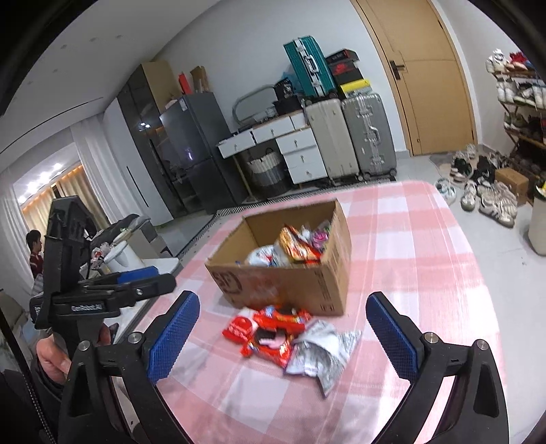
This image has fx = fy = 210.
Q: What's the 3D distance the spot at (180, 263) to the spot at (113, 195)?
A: around 3283 millimetres
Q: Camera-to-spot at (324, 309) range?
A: around 296 millimetres
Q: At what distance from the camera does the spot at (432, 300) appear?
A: around 243 millimetres
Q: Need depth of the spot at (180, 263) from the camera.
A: around 931 millimetres
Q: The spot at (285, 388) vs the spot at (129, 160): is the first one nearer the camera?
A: yes
